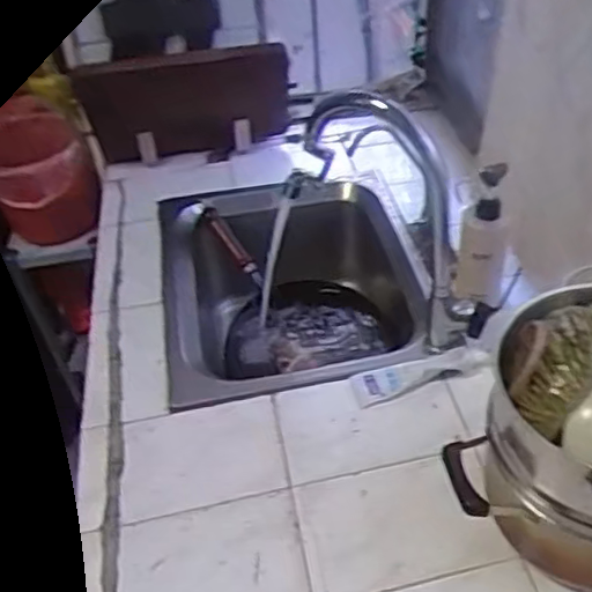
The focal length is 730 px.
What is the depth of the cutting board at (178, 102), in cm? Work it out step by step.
Opposite edges: (78, 102), (288, 75)
Real size ≈ 35.6 cm
Size in pixels = √((288 − 78)² + (102 − 75)²) = 212 px
Depth = focal length × real size ÷ size in pixels = 730 × 35.6 ÷ 212 = 122.6 cm
